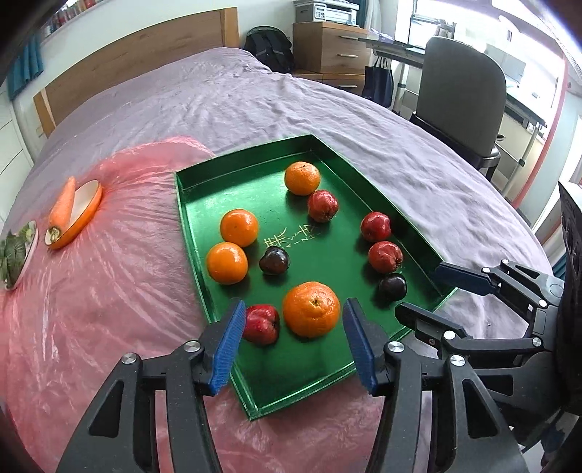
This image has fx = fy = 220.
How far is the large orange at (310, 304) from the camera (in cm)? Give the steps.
True size ≈ 4.5 cm
Endpoints: (305, 282), (318, 337)
Size in pixels = sqrt((318 - 305)^2 + (337 - 282)^2) = 57 px
Distance = focal length * true size / size in pixels = 220 * 4.5 / 57 = 17.4 cm
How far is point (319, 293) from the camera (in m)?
0.166
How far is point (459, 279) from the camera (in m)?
0.145
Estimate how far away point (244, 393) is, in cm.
14.3
